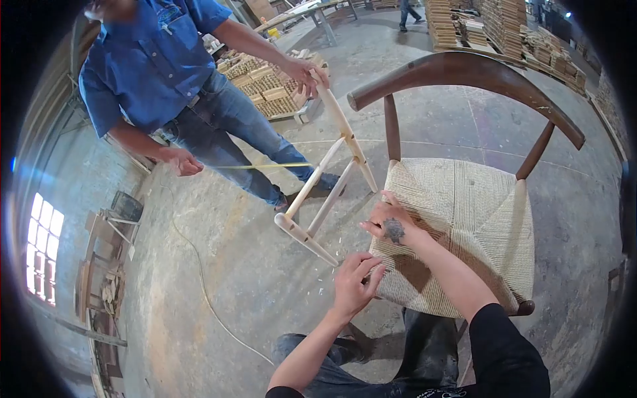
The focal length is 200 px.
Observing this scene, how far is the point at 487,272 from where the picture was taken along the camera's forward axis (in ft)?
1.156

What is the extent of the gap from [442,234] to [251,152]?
1966 mm

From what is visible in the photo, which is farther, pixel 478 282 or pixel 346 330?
pixel 346 330

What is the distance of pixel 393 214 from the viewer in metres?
0.446

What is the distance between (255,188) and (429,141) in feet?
3.436

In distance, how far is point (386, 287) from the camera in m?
0.425

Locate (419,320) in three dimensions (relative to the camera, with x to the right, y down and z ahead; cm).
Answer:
(26.5, 31.0, 45.9)

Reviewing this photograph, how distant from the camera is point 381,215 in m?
0.456

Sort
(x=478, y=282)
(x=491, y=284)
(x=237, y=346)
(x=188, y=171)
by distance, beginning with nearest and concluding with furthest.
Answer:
(x=478, y=282) < (x=491, y=284) < (x=188, y=171) < (x=237, y=346)

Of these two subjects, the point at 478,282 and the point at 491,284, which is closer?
the point at 478,282

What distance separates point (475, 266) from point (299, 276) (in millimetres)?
828

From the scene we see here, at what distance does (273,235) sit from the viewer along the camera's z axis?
119.0 cm

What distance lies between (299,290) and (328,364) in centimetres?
58.2

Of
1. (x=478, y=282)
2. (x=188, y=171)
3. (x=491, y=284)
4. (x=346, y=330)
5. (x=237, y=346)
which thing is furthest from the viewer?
(x=237, y=346)

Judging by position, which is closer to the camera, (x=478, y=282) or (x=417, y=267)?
(x=478, y=282)

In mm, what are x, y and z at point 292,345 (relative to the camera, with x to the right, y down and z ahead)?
(-78, 328, 405)

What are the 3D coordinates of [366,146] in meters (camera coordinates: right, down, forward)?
(0.251, -0.381, 1.171)

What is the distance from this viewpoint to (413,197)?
500 mm

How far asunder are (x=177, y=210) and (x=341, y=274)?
2241 millimetres

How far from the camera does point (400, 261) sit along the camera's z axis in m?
0.443

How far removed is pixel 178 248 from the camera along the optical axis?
1569 millimetres

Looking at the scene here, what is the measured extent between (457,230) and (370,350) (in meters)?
0.666

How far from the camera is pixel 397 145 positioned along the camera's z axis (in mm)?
510
